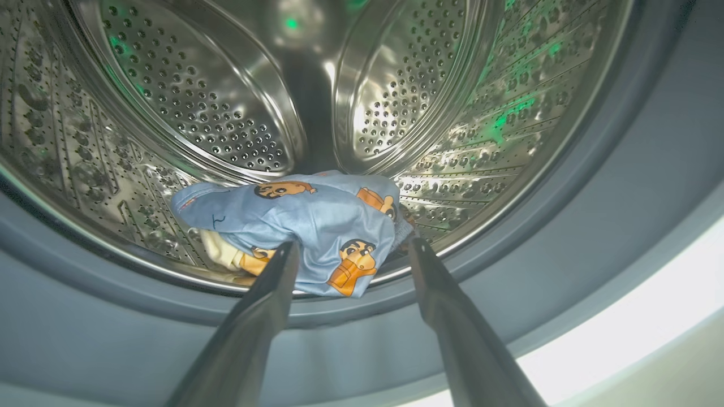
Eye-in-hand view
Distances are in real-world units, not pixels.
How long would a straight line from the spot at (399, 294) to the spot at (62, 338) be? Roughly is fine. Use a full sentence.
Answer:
The distance from the spot at (399, 294) to the spot at (62, 338) is 17 cm.
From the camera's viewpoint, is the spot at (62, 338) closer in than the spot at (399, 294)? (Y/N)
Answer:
Y
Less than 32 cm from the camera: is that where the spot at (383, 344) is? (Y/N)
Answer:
Y
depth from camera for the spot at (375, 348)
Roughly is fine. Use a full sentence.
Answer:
From where the picture was taken, the spot at (375, 348) is about 17 cm away.
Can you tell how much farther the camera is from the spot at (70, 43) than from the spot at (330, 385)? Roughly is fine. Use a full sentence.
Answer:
Seen from the camera, the spot at (70, 43) lies further off than the spot at (330, 385) by about 7 cm.
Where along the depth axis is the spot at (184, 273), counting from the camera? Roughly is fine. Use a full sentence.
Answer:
The camera's distance to the spot at (184, 273) comes out to 18 cm.
